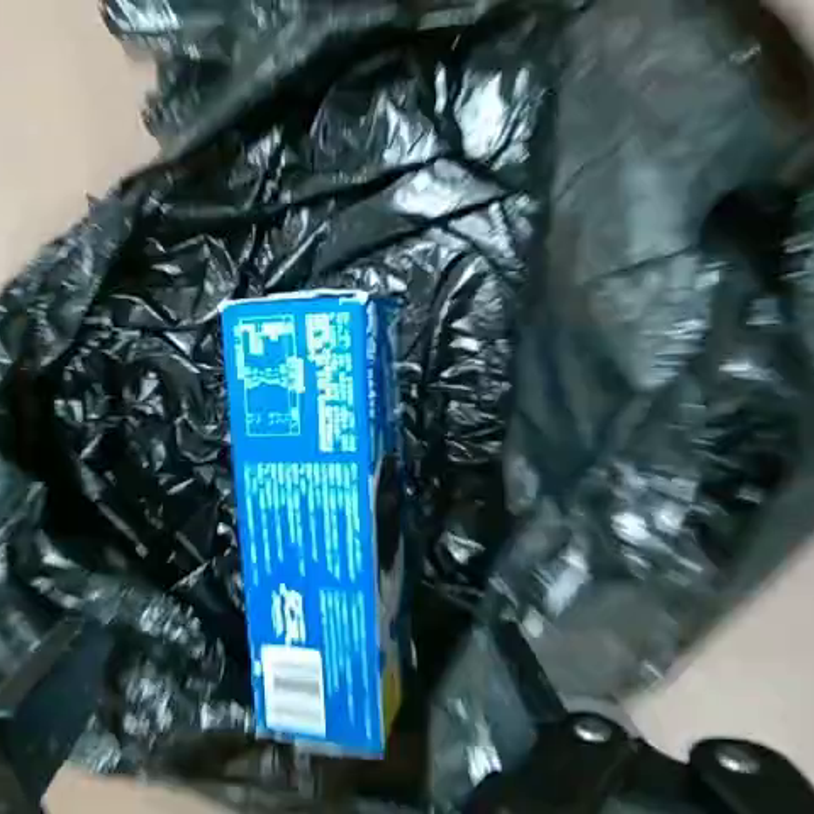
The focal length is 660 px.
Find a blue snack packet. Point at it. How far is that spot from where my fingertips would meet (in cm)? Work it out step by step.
Where the fingertips would meet: at (293, 630), depth ≈ 15.6 cm
Blue snack packet: at (309, 507), depth ≈ 24.6 cm
Ahead = object depth - fingertip depth = 24.6 - 15.6 = 9.0 cm
Right of the fingertips ≈ 0.1 cm
Down from the fingertips ≈ -1.7 cm
Straight-line distance = sqrt(ahead^2 + right^2 + down^2) = sqrt(9.0^2 + 0.1^2 + (-1.7)^2) = 9.2 cm
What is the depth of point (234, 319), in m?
0.244
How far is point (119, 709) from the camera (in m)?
0.288
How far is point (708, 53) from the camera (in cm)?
19.0
